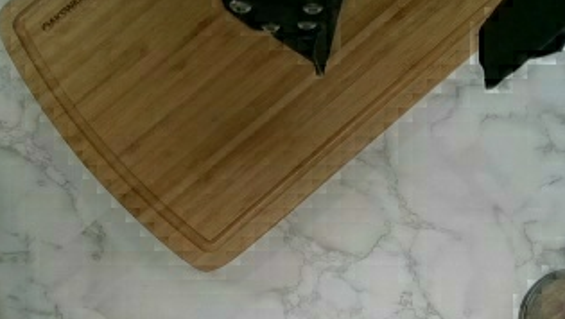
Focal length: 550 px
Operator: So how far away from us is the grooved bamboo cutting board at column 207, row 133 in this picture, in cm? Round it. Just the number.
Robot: 47
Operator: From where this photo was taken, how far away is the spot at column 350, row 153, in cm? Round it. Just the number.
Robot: 46
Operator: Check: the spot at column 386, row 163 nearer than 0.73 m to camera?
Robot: Yes.
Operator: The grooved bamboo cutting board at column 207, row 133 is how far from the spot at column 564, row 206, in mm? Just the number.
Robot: 306
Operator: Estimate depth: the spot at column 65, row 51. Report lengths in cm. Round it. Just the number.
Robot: 49
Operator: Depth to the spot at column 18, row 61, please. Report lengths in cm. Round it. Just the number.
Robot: 50
